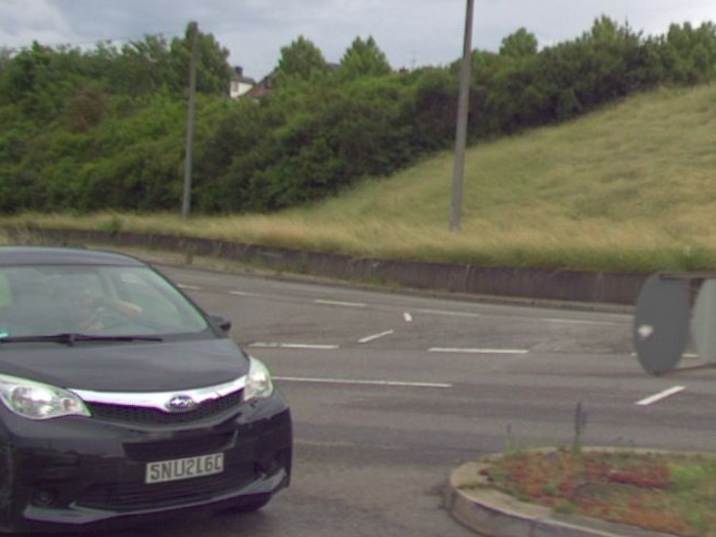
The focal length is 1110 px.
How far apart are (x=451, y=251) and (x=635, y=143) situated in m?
12.7

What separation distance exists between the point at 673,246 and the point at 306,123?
98.5 ft

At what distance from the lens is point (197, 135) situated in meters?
67.4

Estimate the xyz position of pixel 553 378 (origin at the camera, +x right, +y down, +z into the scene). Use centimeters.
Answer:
(236, 129, 1317)

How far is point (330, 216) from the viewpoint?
50325 millimetres

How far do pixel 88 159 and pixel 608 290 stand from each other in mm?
61198

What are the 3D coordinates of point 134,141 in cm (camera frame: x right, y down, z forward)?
(-1497, -849, 7920)

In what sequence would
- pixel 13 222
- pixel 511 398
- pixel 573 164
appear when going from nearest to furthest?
pixel 511 398 → pixel 573 164 → pixel 13 222

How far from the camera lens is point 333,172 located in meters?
54.2

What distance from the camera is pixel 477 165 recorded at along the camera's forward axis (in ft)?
161

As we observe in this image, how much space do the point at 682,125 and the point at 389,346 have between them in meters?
29.2

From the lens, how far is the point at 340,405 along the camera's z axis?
11.4m

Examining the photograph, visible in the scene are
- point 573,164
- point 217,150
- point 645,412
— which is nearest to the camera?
point 645,412

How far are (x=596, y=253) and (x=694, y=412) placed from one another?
64.3 feet

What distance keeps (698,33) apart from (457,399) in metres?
69.4

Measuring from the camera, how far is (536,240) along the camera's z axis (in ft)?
111

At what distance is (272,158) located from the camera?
57.6 m

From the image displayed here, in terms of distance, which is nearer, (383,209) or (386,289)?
(386,289)

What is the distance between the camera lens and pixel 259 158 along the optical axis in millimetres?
60073

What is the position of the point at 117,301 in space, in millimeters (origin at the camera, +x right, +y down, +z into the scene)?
(-1563, 211, 7722)

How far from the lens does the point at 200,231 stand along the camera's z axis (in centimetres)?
5759

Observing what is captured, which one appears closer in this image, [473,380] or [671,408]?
[671,408]

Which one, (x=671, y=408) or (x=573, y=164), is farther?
(x=573, y=164)
